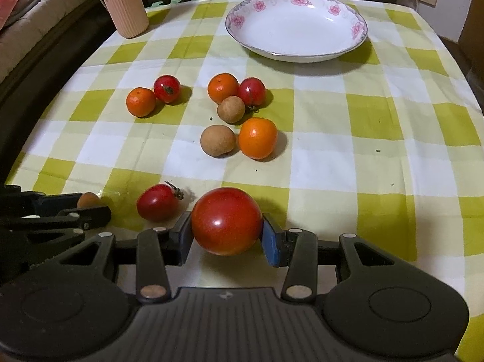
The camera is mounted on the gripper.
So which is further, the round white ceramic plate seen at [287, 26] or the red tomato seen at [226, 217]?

the round white ceramic plate

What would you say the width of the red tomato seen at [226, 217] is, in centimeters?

roughly 3.7 cm

